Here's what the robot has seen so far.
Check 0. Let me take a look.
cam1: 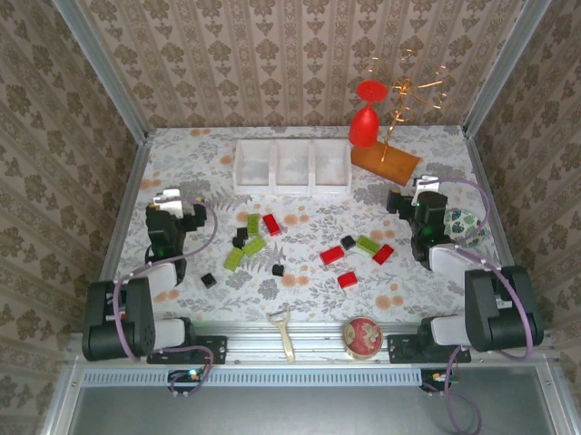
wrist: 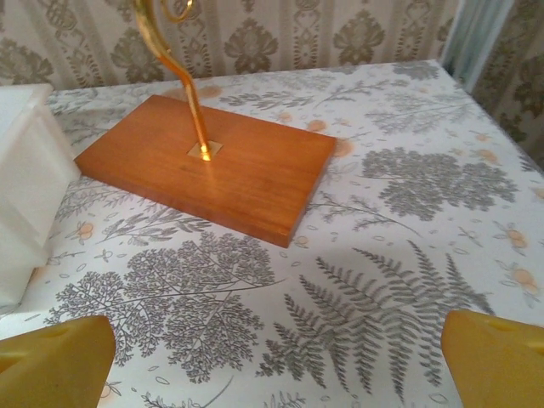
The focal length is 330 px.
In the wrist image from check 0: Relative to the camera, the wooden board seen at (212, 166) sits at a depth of 0.288 meters.
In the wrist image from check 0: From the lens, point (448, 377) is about 0.191 meters away.
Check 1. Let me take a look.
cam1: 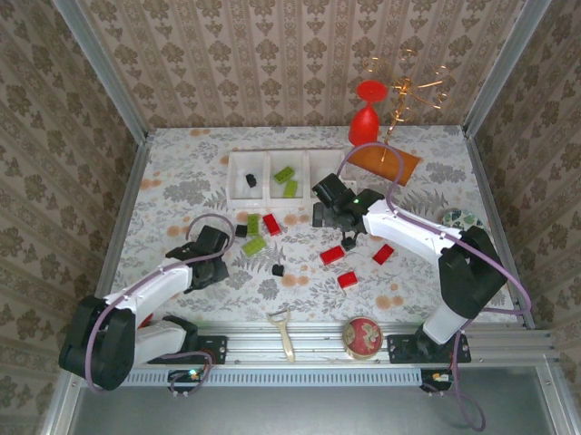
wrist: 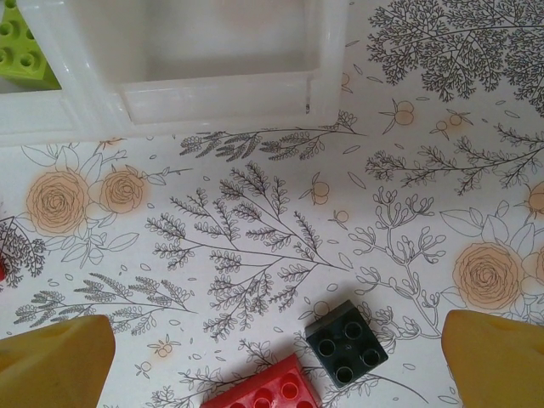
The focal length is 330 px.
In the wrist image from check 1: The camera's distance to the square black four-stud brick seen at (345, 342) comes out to 0.171 meters.
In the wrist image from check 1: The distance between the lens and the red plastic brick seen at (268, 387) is 0.171 meters.
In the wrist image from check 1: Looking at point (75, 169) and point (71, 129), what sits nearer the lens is point (71, 129).
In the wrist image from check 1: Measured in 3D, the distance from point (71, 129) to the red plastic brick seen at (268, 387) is 0.168 meters.
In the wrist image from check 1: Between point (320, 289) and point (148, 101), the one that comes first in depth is point (148, 101).
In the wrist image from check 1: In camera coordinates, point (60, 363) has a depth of 0.073 meters.
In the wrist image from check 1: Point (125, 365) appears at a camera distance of 0.194 meters.
